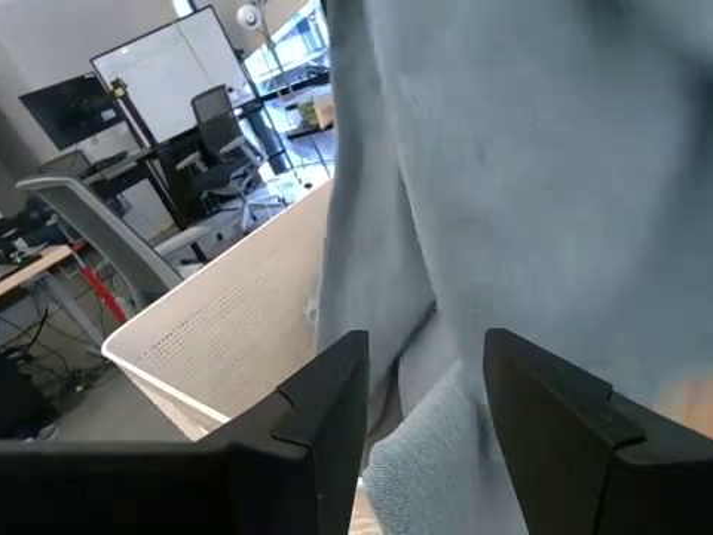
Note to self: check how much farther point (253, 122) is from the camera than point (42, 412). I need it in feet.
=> about 4.5 feet
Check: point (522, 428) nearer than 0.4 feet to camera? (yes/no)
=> yes
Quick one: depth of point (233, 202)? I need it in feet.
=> about 11.2 feet
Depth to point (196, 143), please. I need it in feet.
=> about 11.1 feet
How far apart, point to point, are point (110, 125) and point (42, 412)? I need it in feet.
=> about 4.8 feet
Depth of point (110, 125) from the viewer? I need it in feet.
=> about 8.4 feet
